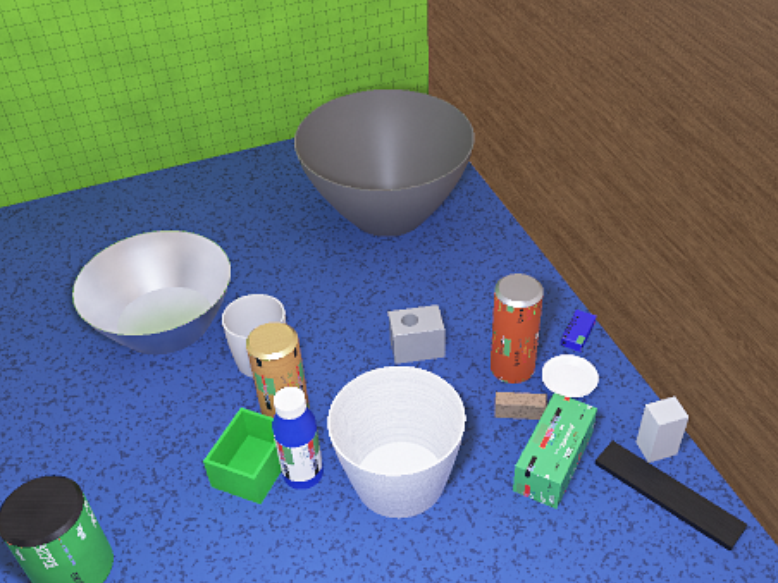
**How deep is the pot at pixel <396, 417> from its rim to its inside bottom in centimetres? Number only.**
10

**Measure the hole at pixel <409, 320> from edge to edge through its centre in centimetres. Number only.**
2

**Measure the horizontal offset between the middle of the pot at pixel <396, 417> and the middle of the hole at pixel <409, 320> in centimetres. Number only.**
19

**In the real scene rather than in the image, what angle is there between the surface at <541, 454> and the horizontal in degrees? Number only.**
0

